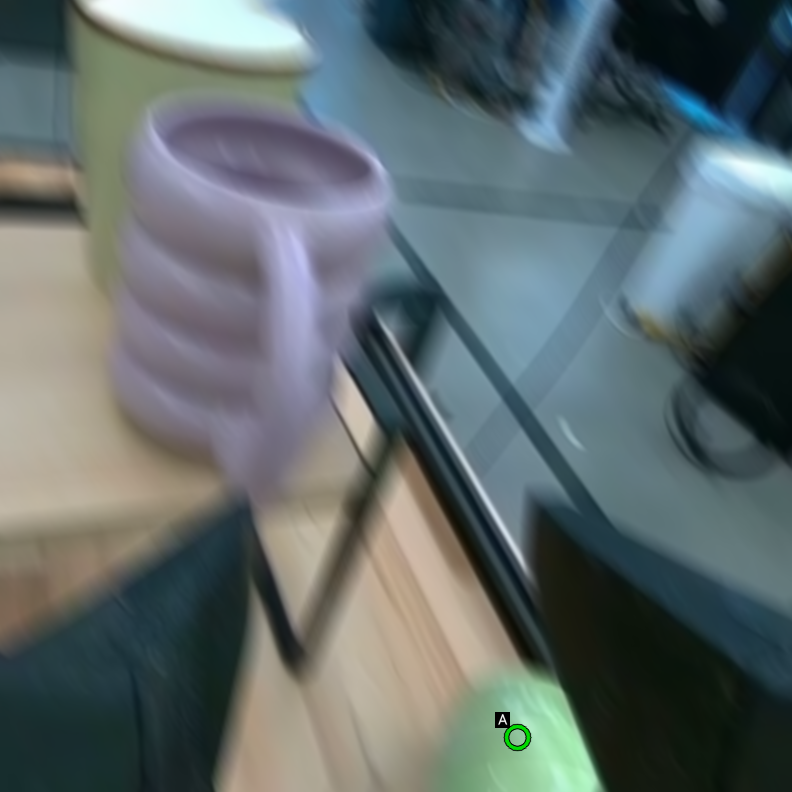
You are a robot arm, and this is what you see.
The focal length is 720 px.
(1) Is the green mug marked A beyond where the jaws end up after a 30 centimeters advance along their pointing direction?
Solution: No
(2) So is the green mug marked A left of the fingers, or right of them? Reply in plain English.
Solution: Right, I think.
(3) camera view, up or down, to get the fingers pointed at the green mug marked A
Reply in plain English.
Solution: Shift down, then it points at the green mug marked A.
